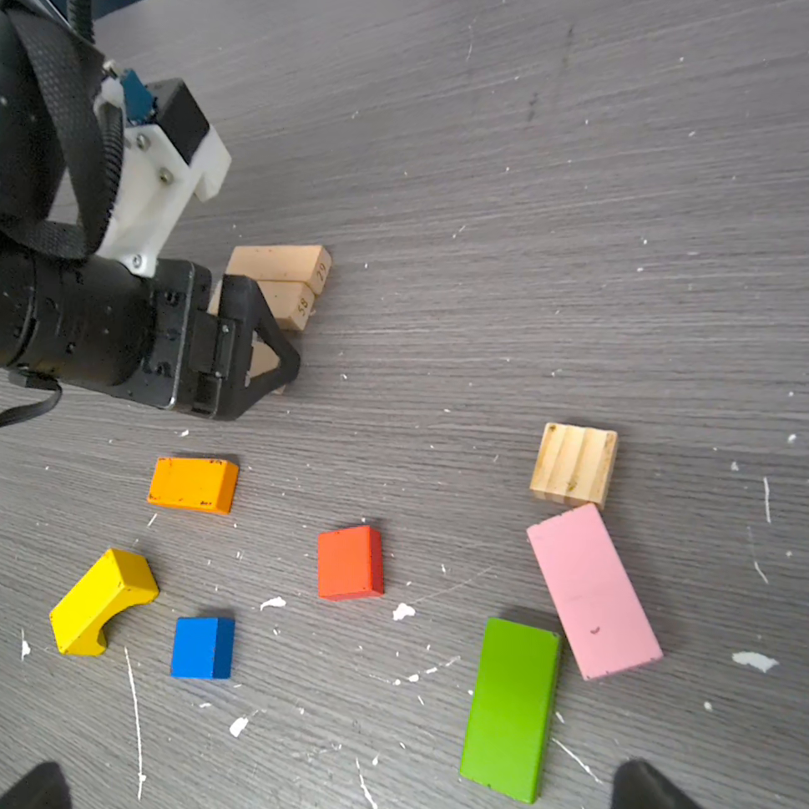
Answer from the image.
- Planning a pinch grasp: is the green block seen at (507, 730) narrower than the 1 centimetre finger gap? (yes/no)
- No.
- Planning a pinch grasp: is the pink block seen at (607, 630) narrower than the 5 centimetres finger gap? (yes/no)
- Yes.
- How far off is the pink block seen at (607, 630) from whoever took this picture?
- 21.2 centimetres.
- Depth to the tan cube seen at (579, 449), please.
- 23.7 centimetres.
